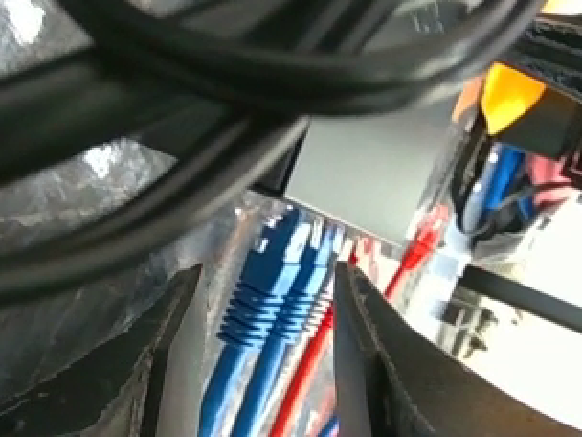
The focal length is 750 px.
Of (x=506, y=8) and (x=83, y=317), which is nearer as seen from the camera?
(x=506, y=8)

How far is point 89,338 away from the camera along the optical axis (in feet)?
0.426

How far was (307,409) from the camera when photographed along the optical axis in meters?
0.357

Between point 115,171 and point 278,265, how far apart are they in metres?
0.072

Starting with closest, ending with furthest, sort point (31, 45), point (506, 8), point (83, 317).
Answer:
point (506, 8)
point (31, 45)
point (83, 317)

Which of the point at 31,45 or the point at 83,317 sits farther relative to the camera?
the point at 83,317

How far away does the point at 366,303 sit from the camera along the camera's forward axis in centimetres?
12.1

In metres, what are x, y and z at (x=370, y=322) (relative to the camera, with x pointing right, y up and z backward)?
(0.012, -0.015, -0.111)

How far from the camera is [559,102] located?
595 mm

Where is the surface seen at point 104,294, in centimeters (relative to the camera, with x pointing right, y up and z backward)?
(-3.2, -1.3, -12.9)

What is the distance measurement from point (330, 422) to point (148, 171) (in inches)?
12.23

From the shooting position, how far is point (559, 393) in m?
4.574

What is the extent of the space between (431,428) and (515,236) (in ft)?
3.407

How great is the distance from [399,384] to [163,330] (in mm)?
37

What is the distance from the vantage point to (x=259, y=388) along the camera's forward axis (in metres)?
0.195

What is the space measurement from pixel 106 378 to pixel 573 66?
153 millimetres

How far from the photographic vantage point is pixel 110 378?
9.1 cm

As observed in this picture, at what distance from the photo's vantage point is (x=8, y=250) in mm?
99

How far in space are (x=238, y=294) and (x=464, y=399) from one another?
0.106m

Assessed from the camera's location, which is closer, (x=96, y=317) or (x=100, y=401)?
(x=100, y=401)

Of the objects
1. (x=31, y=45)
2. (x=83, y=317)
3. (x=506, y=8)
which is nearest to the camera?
(x=506, y=8)

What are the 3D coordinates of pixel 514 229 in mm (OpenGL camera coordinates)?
(314, -14, -1066)

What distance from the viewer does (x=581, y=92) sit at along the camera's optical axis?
194mm
